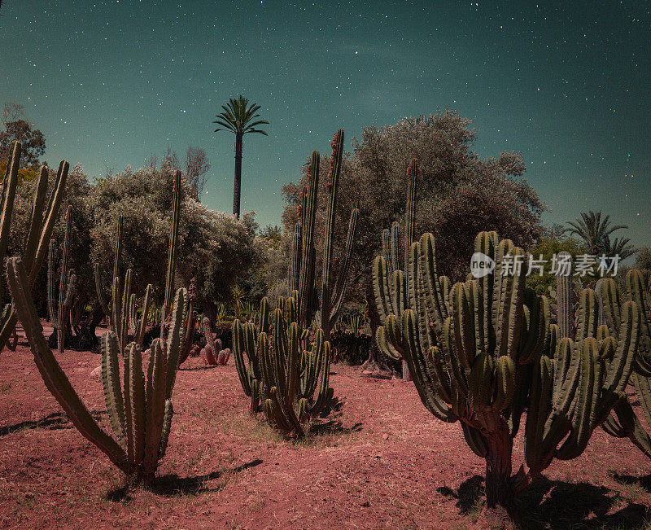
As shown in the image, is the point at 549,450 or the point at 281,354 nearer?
the point at 549,450

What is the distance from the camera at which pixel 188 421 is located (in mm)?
7117

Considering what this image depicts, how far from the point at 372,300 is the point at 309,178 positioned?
213 inches

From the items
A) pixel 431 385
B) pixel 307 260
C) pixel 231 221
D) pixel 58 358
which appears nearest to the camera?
pixel 431 385

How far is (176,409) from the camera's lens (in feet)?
24.7

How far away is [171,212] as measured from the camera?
47.4 feet

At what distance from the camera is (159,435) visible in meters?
4.83

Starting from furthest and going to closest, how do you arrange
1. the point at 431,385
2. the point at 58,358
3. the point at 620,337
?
the point at 58,358 → the point at 431,385 → the point at 620,337

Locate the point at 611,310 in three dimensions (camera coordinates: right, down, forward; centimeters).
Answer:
(288, 46, 427)

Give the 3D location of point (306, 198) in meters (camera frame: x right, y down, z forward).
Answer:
(-0.41, -1.42, 9.01)

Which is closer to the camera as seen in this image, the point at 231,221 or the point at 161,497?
the point at 161,497

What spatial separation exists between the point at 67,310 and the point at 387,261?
9767mm

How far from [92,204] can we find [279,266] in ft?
28.0

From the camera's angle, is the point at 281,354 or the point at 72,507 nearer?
the point at 72,507

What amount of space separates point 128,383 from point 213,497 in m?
1.56

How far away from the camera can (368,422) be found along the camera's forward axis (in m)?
7.71

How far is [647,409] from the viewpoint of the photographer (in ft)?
15.3

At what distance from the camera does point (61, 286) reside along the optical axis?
12.0 metres

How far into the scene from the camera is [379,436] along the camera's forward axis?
6.88 meters

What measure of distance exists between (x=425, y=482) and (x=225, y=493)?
2.35m

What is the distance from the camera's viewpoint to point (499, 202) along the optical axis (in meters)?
11.8

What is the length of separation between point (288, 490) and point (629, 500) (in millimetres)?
3773

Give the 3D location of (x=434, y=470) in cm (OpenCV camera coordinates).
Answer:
(139, 262, 543)
